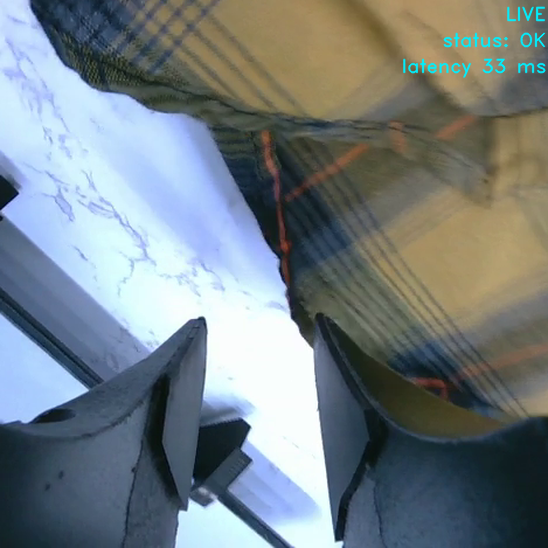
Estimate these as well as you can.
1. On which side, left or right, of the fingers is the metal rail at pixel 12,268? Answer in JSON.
{"estimate": "left"}
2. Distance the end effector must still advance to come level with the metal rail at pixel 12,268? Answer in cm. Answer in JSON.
{"estimate_cm": 3.5}
